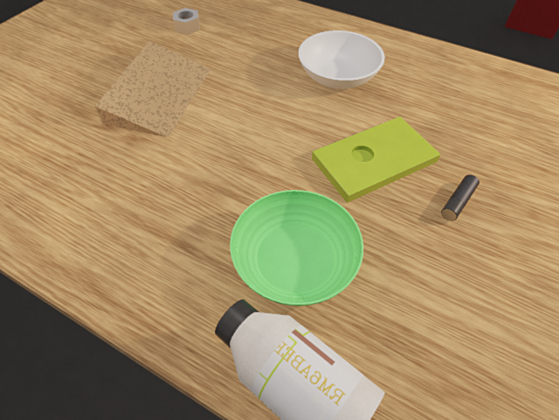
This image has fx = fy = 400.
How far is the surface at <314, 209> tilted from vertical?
~41°
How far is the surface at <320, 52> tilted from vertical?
~42°
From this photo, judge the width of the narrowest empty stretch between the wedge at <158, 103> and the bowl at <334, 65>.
~109 mm
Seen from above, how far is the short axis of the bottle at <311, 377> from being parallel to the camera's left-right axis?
~50°
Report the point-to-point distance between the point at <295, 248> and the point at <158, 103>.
~228 mm
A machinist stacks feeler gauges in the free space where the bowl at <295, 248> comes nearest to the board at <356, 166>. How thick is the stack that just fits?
~27 mm
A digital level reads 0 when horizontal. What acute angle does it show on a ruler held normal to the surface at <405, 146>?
~90°
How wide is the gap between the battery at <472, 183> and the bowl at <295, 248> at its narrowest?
~87 mm
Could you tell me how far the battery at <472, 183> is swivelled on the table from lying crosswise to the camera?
~52°
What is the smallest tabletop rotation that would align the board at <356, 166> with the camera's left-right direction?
~28°
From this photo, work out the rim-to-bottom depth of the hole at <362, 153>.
~6 mm
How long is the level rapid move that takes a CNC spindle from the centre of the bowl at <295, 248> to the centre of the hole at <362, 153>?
~128 mm
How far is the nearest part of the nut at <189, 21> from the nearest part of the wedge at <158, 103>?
~62 mm
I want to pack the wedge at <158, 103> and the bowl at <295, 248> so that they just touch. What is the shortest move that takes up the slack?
~142 mm
